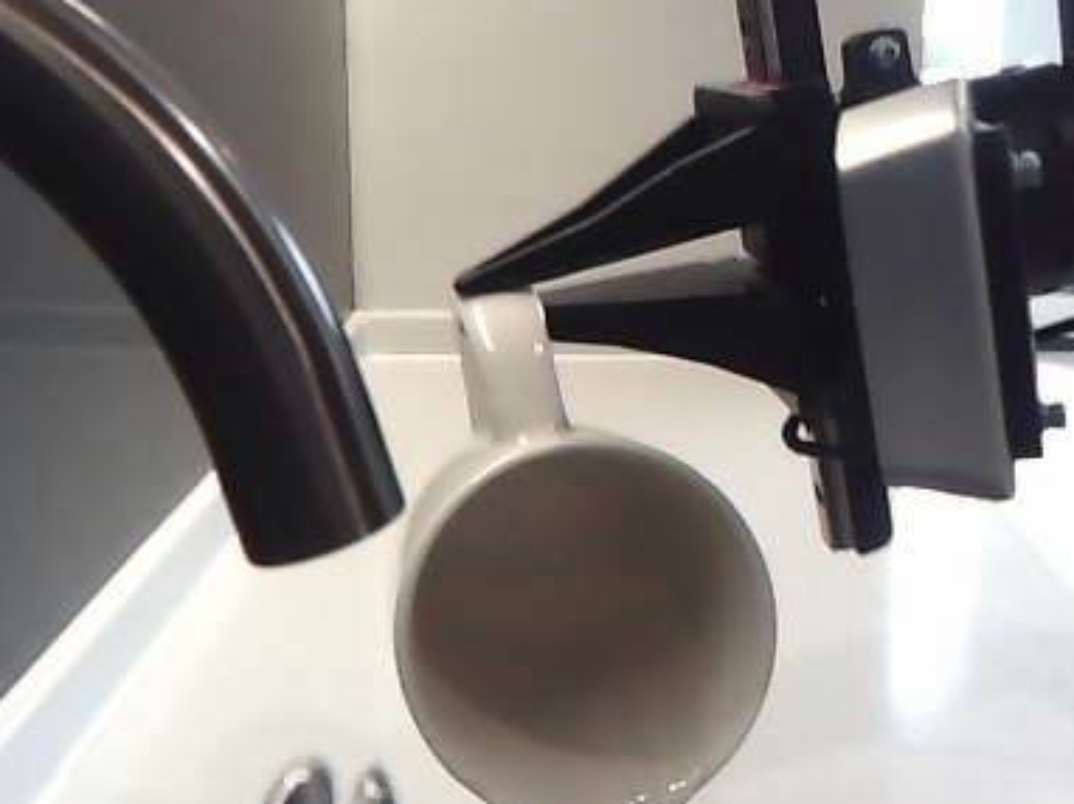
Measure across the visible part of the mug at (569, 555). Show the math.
Actual size ≈ 8.5 cm
Edge pixels: (409, 707), (670, 460)
Size in pixels = √((670 - 409)² + (707 - 460)²) = 359 px
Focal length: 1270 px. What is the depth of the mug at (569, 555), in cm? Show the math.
Distance from the camera = focal length · actual size / size in pixels = 1270 · 8.5 / 359 = 30.1 cm
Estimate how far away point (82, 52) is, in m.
0.165
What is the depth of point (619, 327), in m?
0.324
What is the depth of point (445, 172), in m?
1.372
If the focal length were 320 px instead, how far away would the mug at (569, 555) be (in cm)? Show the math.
Distance from the camera = focal length · actual size / size in pixels = 320 · 8.5 / 359 = 7.6 cm
